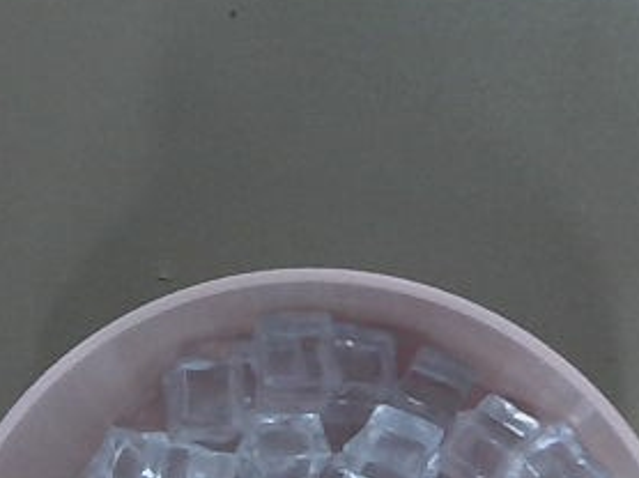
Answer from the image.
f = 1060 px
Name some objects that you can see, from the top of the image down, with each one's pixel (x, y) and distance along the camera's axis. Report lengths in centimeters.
1. clear plastic cube: [293, 352]; 30.7 cm
2. clear plastic cube: [435, 384]; 31.3 cm
3. clear plastic cube: [208, 401]; 30.9 cm

